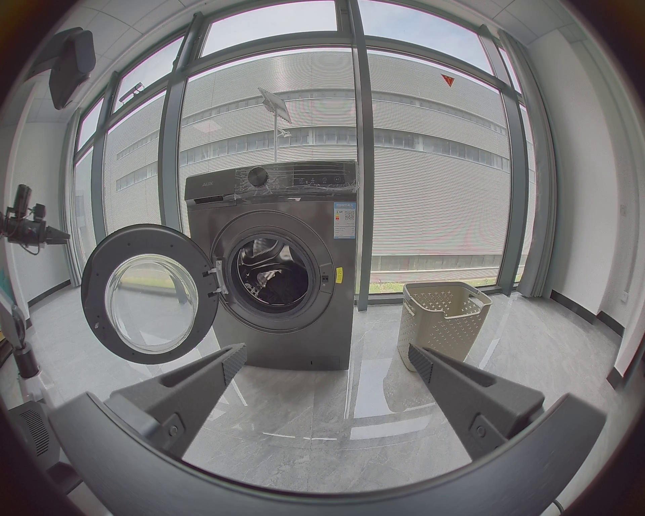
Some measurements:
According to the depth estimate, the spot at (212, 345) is 805 millimetres from the camera.
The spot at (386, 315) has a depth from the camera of 1106 millimetres.
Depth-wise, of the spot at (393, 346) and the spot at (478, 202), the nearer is the spot at (393, 346).
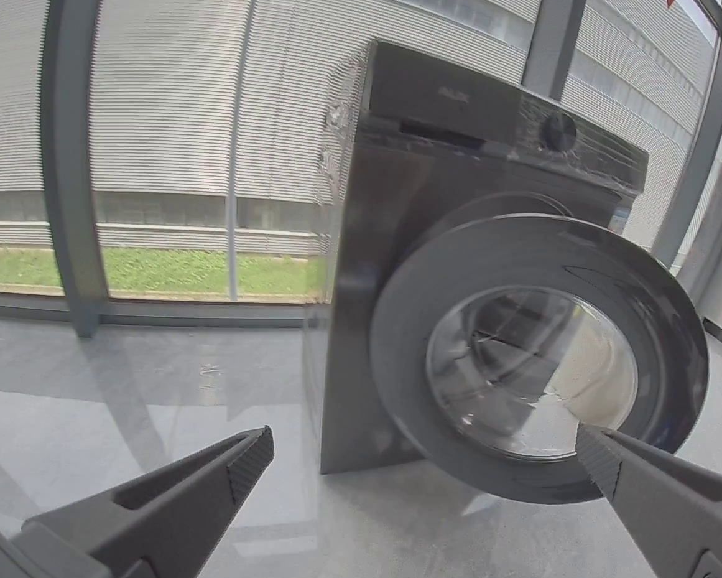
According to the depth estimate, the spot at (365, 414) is 605 millimetres from the camera.
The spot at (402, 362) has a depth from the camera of 485 millimetres.
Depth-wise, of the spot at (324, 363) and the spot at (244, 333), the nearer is the spot at (324, 363).
